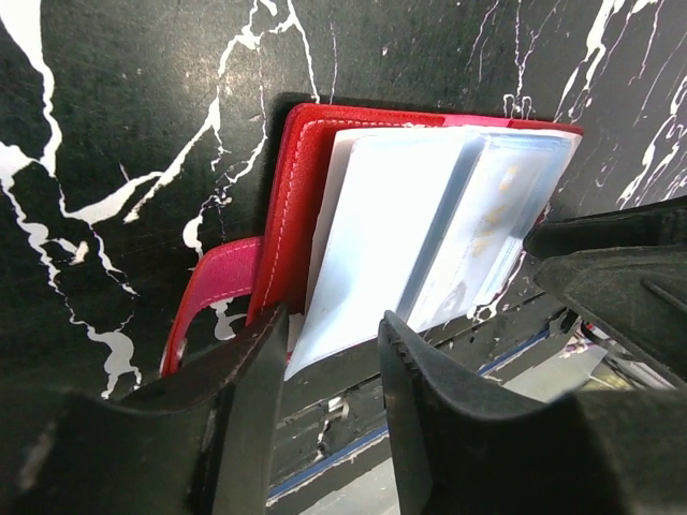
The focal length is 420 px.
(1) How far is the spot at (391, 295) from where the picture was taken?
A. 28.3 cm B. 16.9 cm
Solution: B
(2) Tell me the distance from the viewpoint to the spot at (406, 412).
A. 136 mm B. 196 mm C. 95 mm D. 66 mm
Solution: C
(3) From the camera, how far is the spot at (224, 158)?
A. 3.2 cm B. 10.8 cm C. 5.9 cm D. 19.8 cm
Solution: B
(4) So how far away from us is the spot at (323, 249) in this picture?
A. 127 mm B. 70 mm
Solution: A
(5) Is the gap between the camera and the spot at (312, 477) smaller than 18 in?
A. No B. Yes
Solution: B
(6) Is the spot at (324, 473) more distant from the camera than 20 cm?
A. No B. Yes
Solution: B
